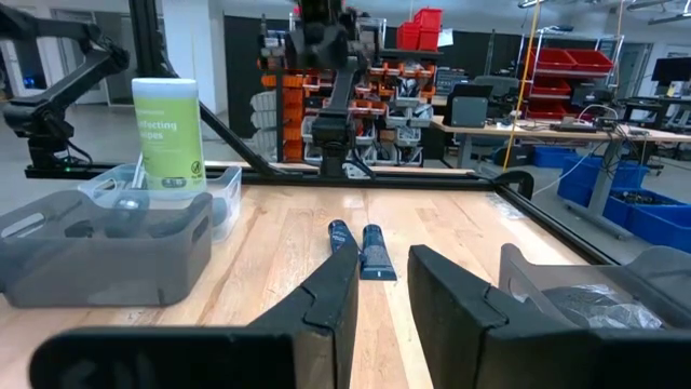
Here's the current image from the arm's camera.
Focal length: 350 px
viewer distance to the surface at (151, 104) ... 567 millimeters
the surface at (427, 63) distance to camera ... 2143 millimeters
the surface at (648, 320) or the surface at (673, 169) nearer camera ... The surface at (648, 320)
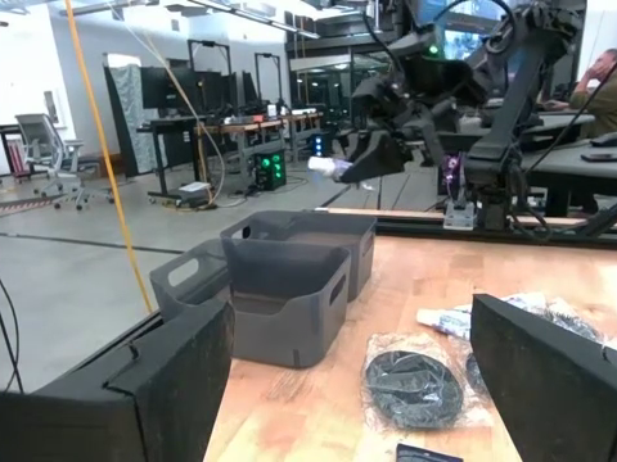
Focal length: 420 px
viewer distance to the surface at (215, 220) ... 3541 millimeters
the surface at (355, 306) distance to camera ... 523 millimeters
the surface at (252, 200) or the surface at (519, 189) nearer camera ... The surface at (519, 189)
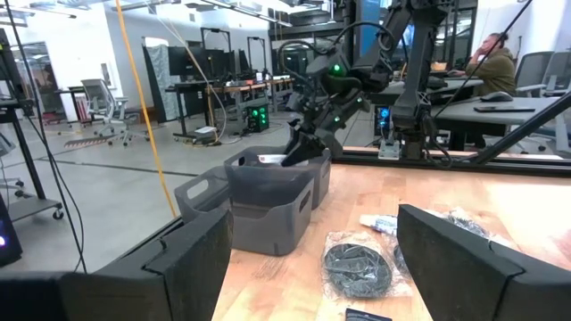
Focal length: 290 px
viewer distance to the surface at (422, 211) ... 97 millimeters
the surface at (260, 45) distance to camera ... 5162 millimeters
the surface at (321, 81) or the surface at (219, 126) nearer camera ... The surface at (321, 81)
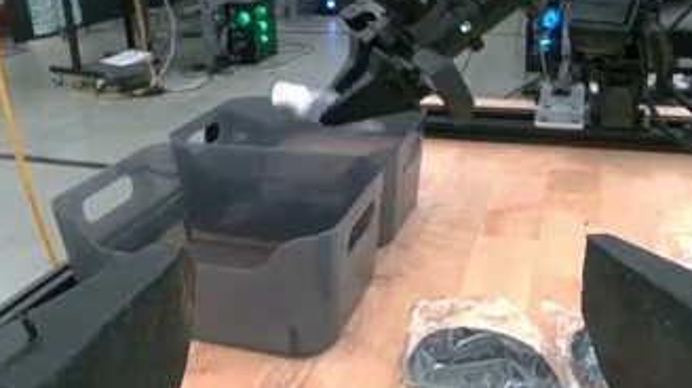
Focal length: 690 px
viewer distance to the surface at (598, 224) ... 563 millimeters
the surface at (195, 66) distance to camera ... 4427 millimeters
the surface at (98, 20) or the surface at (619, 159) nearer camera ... The surface at (619, 159)
